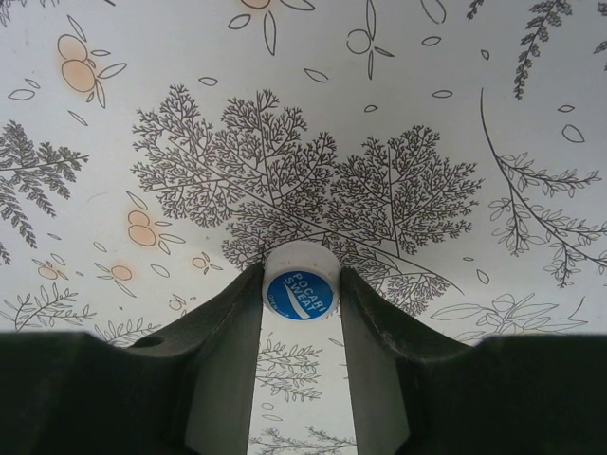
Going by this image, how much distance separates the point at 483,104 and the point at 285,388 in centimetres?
15.9

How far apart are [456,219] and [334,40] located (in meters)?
0.07

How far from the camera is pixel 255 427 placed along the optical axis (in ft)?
0.70

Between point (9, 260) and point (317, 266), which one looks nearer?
point (317, 266)

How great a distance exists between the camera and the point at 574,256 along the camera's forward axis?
0.455ft

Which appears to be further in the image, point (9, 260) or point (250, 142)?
point (9, 260)

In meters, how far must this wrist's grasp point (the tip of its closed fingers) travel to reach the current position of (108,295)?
0.09

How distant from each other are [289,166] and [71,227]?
92mm

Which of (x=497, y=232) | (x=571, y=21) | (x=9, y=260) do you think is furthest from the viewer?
(x=9, y=260)

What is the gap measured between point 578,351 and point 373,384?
0.05 m

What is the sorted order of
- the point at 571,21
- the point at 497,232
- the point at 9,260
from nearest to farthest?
the point at 571,21 < the point at 497,232 < the point at 9,260

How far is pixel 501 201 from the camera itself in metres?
0.13

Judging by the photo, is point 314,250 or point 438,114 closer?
point 438,114

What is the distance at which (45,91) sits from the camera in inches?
4.68

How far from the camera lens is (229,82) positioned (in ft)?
0.37

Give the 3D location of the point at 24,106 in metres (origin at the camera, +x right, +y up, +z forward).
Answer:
(-0.093, 0.039, 0.122)

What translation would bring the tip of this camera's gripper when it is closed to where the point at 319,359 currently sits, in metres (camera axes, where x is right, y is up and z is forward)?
(0.008, -0.045, 0.030)

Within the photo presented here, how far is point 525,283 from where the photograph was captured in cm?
14.7

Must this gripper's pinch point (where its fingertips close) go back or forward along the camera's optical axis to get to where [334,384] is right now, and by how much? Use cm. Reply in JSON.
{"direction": "forward", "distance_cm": 4.0}

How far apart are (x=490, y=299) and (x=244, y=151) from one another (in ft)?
0.38

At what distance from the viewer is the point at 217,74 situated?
0.11 m

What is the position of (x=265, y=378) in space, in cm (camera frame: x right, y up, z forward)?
(-2.1, -7.8, 19.0)

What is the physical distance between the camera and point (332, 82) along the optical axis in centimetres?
11.2

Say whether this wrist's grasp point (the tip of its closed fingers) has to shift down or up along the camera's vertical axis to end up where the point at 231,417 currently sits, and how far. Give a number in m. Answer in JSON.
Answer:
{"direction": "down", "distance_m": 0.025}

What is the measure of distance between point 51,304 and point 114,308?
3.0 cm

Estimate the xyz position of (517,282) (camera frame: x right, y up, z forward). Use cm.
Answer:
(8.4, -2.2, 14.7)

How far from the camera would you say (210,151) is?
0.414 ft
